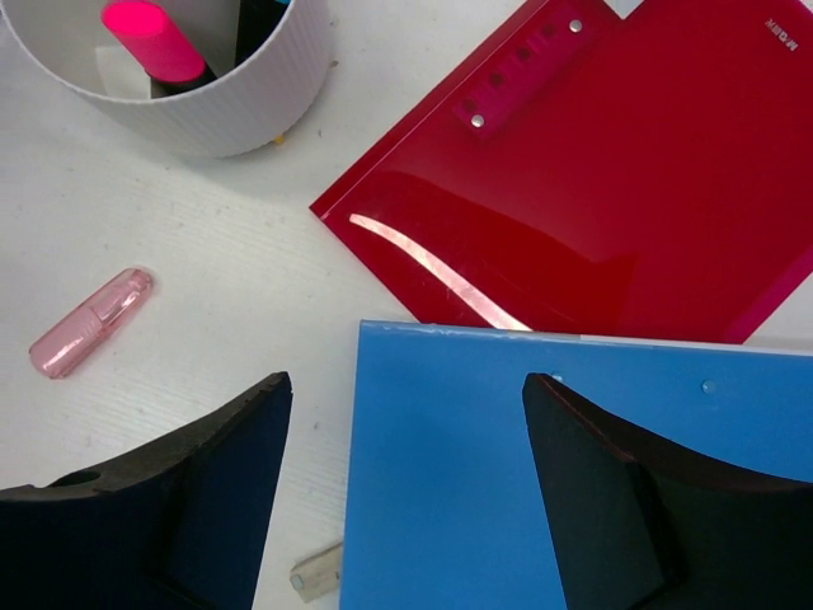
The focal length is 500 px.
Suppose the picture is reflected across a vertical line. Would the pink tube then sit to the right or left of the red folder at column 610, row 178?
right
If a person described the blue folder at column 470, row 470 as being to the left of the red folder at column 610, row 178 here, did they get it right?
yes
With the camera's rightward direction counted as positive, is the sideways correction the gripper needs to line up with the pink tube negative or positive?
negative
